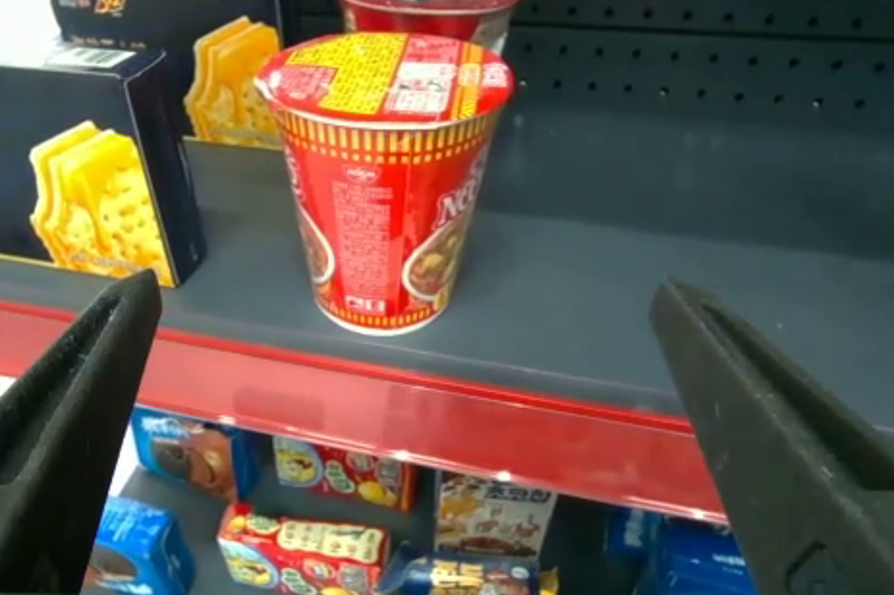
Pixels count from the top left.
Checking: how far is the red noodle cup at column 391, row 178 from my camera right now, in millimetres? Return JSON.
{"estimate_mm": 222}
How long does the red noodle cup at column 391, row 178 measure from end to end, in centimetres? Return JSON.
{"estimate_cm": 11.8}
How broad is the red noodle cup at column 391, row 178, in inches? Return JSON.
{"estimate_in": 3.0}
